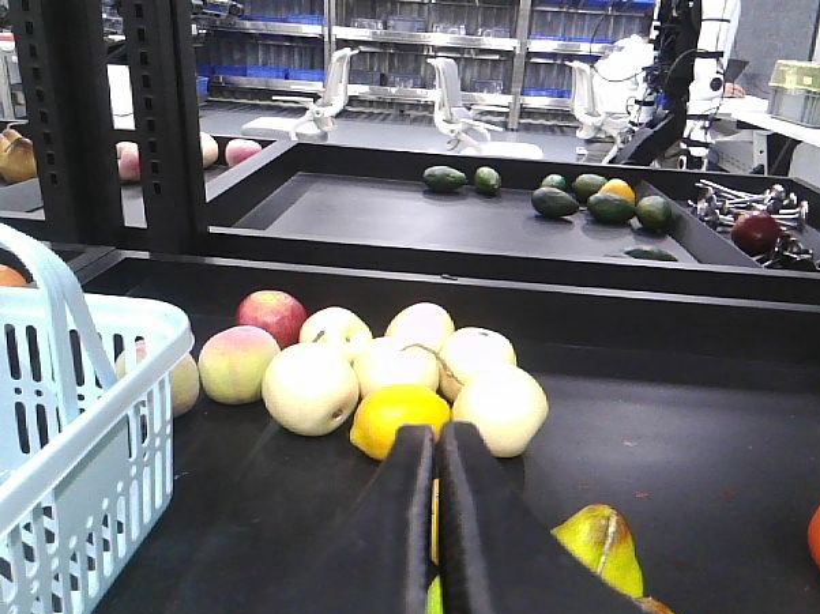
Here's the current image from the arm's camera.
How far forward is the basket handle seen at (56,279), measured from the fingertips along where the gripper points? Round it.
approx. 22cm

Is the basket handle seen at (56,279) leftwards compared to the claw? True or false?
true

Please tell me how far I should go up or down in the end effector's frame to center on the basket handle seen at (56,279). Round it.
down: 4cm

